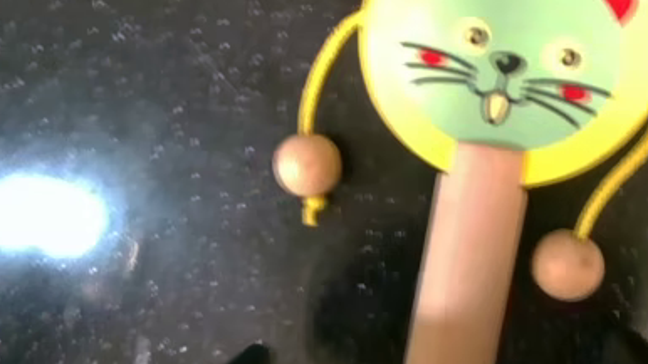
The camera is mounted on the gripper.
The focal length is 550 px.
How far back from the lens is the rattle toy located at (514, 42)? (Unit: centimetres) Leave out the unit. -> 8.2
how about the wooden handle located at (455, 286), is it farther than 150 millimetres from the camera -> No.
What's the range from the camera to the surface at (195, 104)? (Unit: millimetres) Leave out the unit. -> 114
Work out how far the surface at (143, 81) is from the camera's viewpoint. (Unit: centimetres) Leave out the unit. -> 11.7
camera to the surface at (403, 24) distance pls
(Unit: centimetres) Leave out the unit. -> 8.7
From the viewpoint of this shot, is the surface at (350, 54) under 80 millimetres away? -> No.
